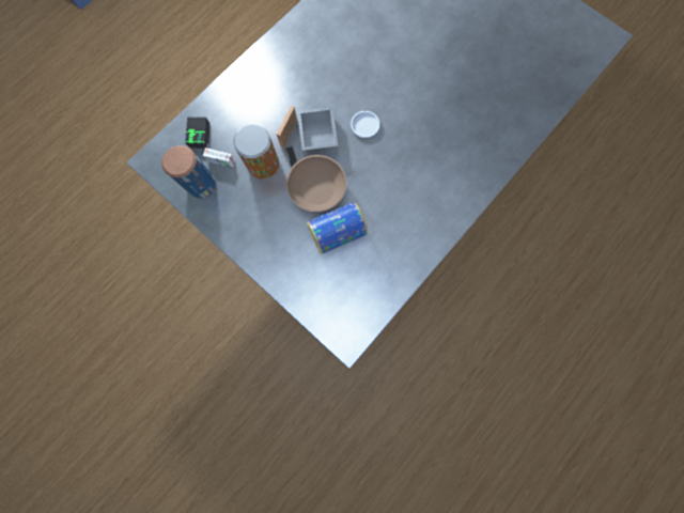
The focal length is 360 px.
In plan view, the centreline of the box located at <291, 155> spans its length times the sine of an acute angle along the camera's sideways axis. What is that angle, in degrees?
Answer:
17°
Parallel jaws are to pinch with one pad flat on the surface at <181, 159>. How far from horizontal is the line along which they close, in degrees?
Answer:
90°
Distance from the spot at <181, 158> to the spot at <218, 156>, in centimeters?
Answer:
10.9 cm
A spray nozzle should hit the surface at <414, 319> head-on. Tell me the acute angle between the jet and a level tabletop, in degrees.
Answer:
90°
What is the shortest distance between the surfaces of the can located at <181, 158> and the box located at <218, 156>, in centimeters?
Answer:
2.3 cm
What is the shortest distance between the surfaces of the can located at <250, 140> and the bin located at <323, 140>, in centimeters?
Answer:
5.6 cm
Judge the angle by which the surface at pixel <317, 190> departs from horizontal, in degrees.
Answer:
0°
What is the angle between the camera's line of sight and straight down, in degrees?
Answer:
11°
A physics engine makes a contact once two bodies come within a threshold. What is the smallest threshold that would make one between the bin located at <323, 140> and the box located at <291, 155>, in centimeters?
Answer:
1.7 cm
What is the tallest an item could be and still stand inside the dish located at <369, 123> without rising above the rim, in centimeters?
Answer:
0.9 cm
